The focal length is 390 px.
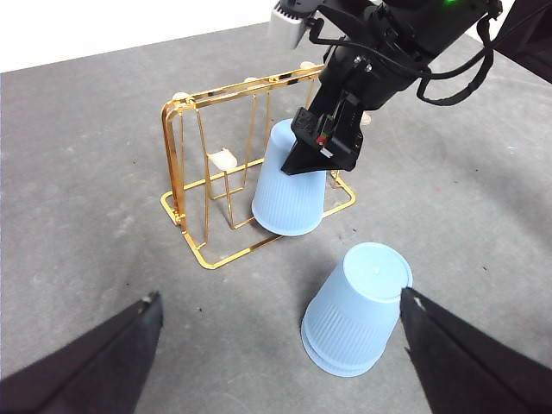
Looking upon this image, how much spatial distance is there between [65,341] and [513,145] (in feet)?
2.270

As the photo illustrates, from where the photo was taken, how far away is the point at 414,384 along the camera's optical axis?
0.384 metres

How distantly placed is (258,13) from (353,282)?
70.4cm

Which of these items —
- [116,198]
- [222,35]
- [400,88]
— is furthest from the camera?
[222,35]

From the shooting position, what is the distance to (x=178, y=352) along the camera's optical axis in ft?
1.240

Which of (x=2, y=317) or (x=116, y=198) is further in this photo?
(x=116, y=198)

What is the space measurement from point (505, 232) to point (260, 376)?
0.377 metres

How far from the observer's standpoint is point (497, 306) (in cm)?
45.2

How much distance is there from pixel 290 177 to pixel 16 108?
1.487 feet

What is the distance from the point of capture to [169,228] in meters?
0.468

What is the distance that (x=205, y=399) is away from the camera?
354 millimetres

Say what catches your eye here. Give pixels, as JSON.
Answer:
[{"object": "cup holder", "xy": [185, 165]}]

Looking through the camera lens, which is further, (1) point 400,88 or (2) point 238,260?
(2) point 238,260

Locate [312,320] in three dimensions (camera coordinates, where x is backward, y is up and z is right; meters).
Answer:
(-0.371, -0.107, 0.028)

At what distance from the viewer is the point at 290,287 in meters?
0.436

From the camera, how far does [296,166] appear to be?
1.205 feet

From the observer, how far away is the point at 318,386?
1.222ft

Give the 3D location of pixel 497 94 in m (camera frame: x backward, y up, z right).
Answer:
(-0.754, 0.217, 0.410)
